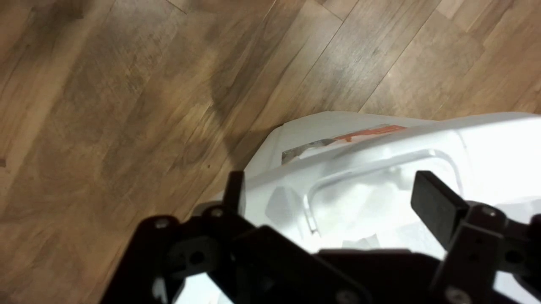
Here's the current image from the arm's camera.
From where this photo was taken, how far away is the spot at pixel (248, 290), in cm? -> about 10.0 centimetres
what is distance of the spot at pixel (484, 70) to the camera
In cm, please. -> about 71.3 centimetres
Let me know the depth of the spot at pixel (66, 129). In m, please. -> about 0.765 metres
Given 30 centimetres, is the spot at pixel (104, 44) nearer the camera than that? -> no
